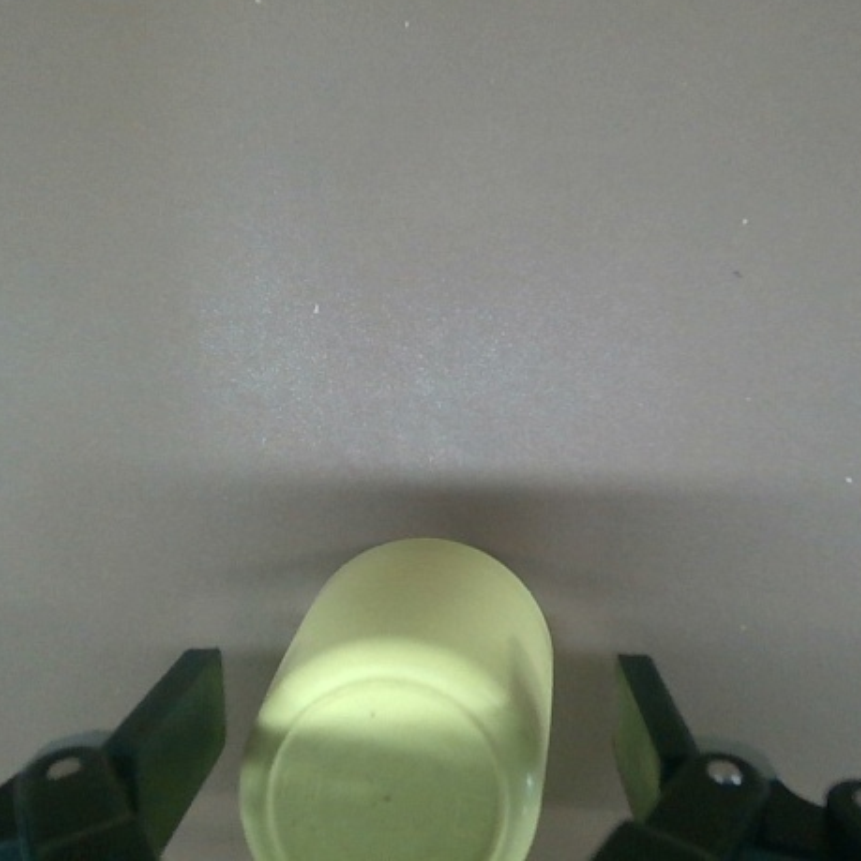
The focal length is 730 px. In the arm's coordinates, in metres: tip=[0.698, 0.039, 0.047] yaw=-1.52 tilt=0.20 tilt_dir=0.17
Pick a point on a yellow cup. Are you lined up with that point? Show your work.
Yellow cup: at (400, 740)
Going straight down, the gripper lands at: (425, 677)
Error right in the image ≈ -0.001 m
Error up in the image ≈ -0.001 m
Image right, in the arm's axes = (cos(yaw), sin(yaw)) = (cos(-1.52), sin(-1.52)) = (0.051, -0.999)
Image up, in the arm's axes = (-sin(yaw), cos(yaw)) = (0.999, 0.051)
Move = error right × image right + error up × image up = -0.001 × (0.051, -0.999) + (-0.001) × (0.999, 0.051) = (-0.001, 0.001) m
Target = tip + move = (0.698, 0.039) + (-0.001, 0.001) = (0.697, 0.040) m
Distance to move = √((-0.001)² + 0.001²) = 0.001 m
Lined up (within 0.02 m)? 0.001 < 0.02, so yes
